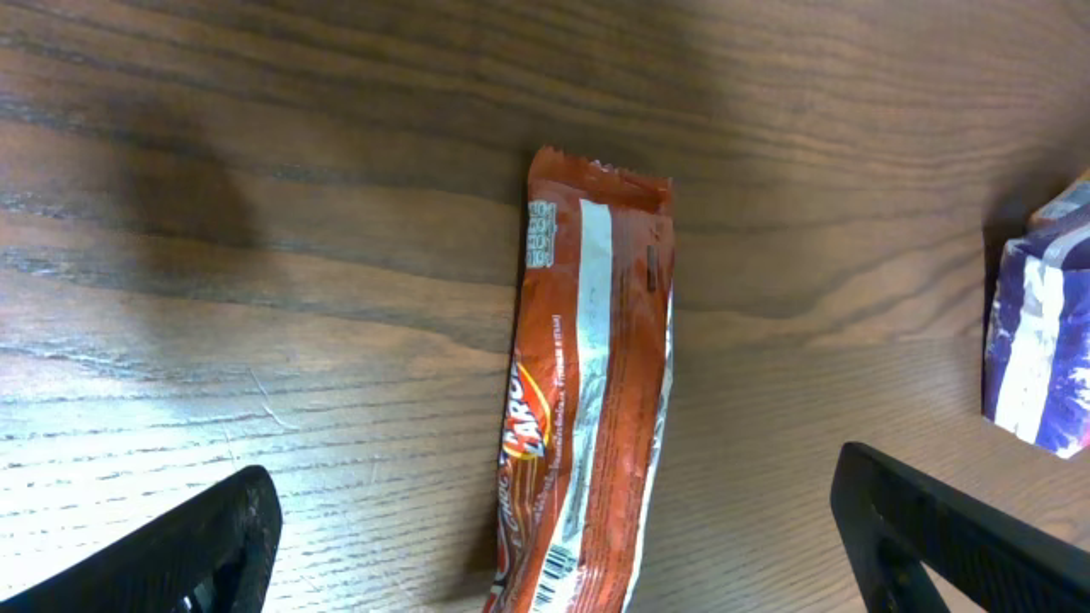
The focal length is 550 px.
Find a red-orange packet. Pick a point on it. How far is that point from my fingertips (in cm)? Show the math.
Where the fingertips would meet: pixel (538, 507), depth: about 9.5 cm
Red-orange packet: pixel (591, 363), depth: about 15.2 cm
Ahead = object depth - fingertip depth = 15.2 - 9.5 = 5.7 cm
Right of the fingertips: about 1.4 cm
Down from the fingertips: about -1.9 cm
Total distance = sqrt(ahead^2 + right^2 + down^2) = sqrt(5.7^2 + 1.4^2 + (-1.9)^2) = 6.2 cm
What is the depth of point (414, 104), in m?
0.15
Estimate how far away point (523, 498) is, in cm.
16.4
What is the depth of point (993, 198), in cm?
31.7
